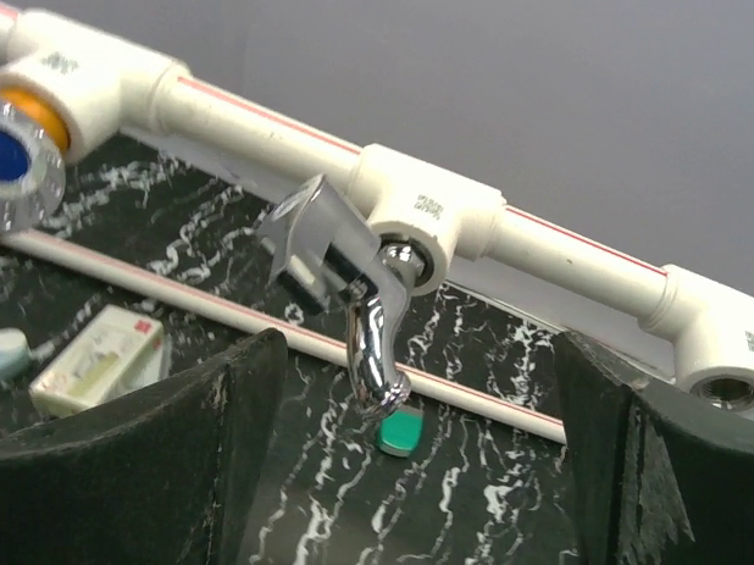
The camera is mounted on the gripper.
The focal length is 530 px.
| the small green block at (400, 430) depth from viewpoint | 56.1 centimeters |
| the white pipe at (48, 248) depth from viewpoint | 58.2 centimeters |
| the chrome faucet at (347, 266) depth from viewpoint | 16.3 centimeters |
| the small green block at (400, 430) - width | 4.4 centimeters |
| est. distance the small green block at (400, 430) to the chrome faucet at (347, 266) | 43.2 centimeters |
